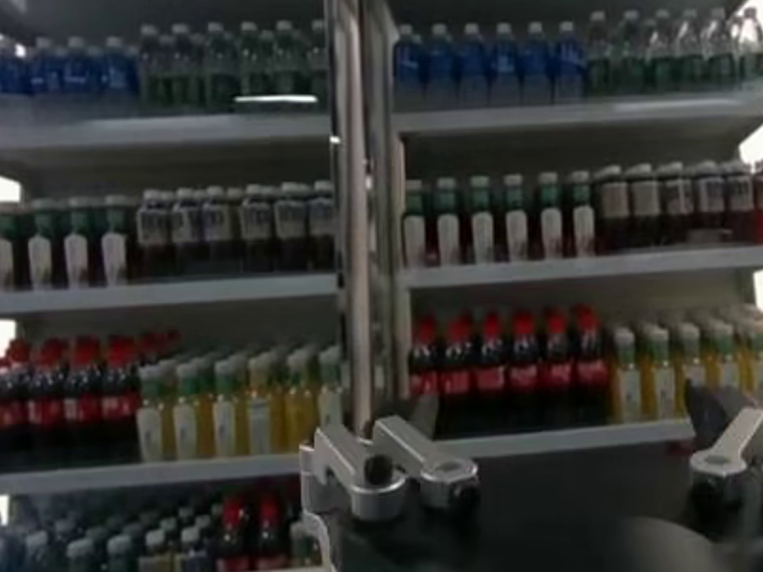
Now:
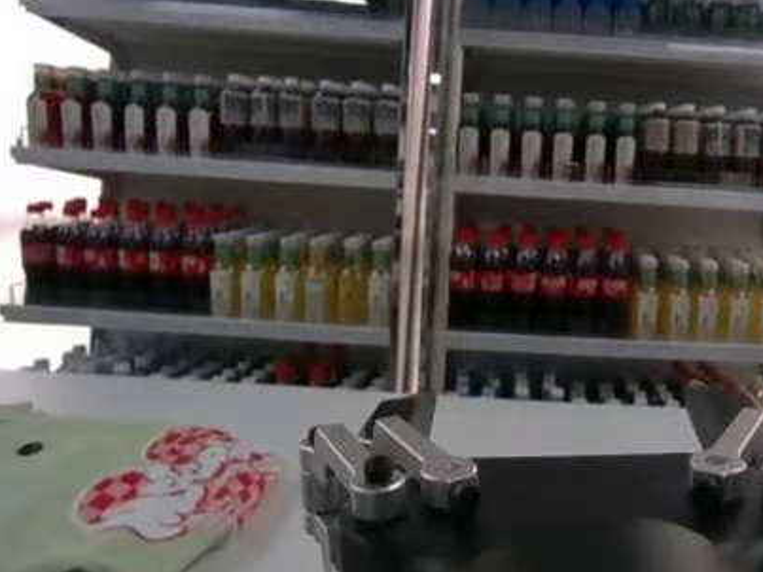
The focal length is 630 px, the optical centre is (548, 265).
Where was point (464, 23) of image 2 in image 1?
[397, 109]
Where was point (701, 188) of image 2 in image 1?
[669, 250]
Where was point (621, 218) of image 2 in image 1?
[590, 293]
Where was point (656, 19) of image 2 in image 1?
[597, 82]
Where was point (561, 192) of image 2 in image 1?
[521, 273]
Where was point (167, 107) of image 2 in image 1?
[76, 234]
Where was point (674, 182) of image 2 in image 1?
[641, 248]
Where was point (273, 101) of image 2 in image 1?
[195, 214]
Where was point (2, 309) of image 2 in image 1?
out of view
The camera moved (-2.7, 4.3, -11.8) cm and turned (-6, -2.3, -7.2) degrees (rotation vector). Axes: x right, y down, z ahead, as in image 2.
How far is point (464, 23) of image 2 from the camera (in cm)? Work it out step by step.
Match in image 1: (397, 109)
Lens distortion: small
Corrected for the turn = (397, 109) rotated by (6, 2.3, 7.2) degrees = (444, 22)
Shift in x = 444 - 464 = -20 px
Pixels from centre = 444 - 548 = -104 px
Depth = (focal length · move right - pixels from centre · move ahead) / shift = (630 · (-2.7) - (-104) · (-11.8)) / (-20) = (-1701 - 1227.2) / (-20) = -2928.2 / (-20) = 146.4 cm
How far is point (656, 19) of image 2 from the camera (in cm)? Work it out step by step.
Match in image 1: (597, 82)
Lens distortion: small
Corrected for the turn = (597, 82) rotated by (6, 2.3, 7.2) degrees = (653, 17)
Shift in x = 653 - 656 = -3 px, too small to triangulate
Estimated depth ≈ 148.7 cm
